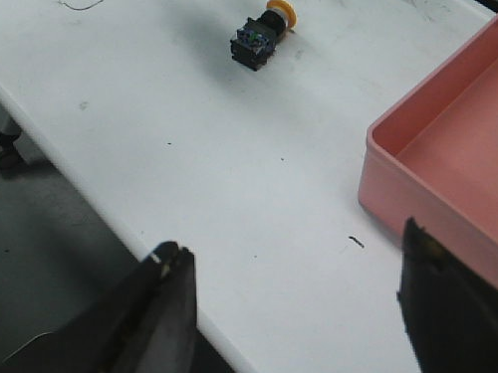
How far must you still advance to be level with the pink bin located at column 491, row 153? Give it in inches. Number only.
13.4

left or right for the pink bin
right

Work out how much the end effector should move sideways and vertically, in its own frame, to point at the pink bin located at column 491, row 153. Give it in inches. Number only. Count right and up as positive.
(7.5, -4.2)

